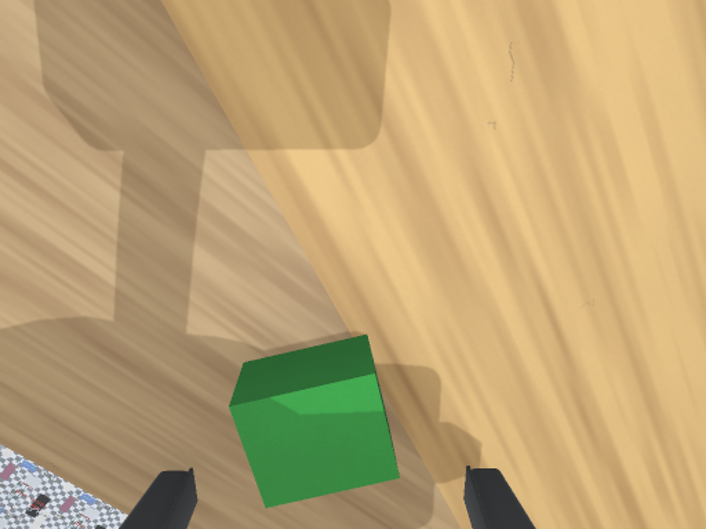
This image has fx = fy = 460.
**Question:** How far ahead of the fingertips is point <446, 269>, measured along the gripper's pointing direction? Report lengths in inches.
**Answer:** 0.3 in ahead.

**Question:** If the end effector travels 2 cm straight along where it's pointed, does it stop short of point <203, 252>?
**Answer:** no

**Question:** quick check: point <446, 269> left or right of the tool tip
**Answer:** Right for point <446, 269>.

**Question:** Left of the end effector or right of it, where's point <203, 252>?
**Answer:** Confirmed: left.

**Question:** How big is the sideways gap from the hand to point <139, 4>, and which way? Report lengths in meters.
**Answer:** 0.032 m to the left, approximately.

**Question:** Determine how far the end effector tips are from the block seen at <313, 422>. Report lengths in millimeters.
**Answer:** Distance is 27 mm.

